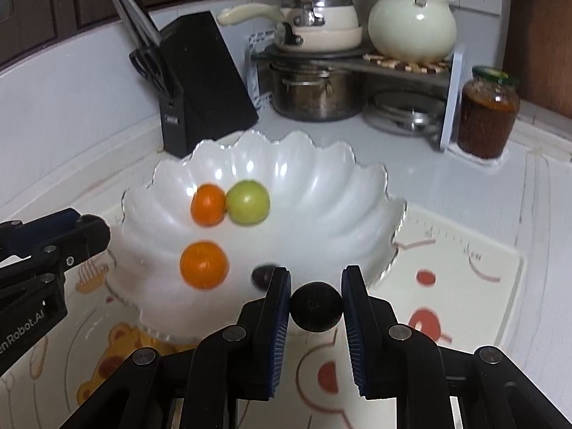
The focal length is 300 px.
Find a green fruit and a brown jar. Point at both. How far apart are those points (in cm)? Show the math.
Green fruit: pixel (246, 198), depth ~ 31.1 cm
Brown jar: pixel (489, 98), depth ~ 39.8 cm
Gap in the image plane ~ 37.5 cm
Depth gap = 39.8 - 31.1 = 8.7 cm
Total distance = sqrt(gap in the image plane**2 + depth gap**2) = sqrt(37.5**2 + 8.7**2) = 38.5 cm
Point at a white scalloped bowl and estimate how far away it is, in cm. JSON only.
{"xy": [334, 215], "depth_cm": 33.8}
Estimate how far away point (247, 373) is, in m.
0.06
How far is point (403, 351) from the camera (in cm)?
6.6
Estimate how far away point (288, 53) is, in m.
0.52
